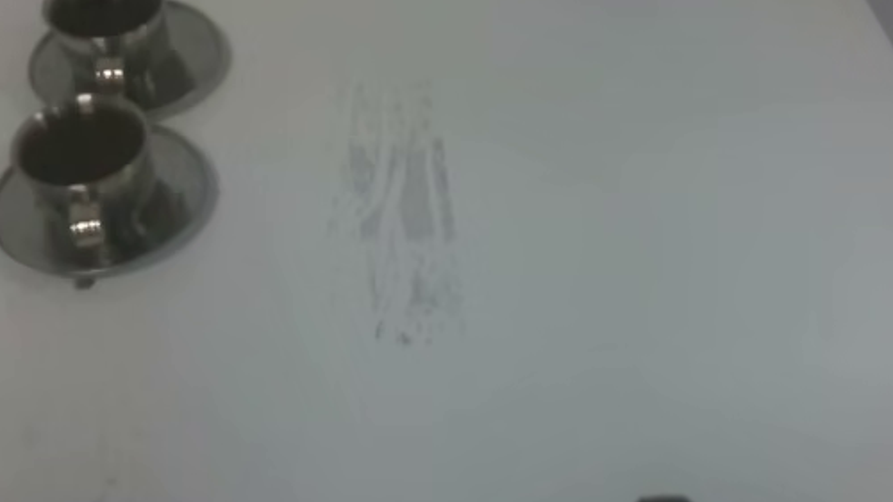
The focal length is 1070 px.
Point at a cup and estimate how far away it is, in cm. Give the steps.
Position in the image: (83, 152)
Edges: (69, 101), (104, 251)
Size in the image = sqrt((104 - 69)^2 + (251 - 101)^2) = 154 px
Actual size ≈ 6.7 cm
Distance from the camera = focal length * actual size / size in the image = 1070 * 6.7 / 154 = 46.6 cm
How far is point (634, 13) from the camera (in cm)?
59.0
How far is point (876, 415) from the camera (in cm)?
42.6
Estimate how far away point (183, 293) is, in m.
0.46
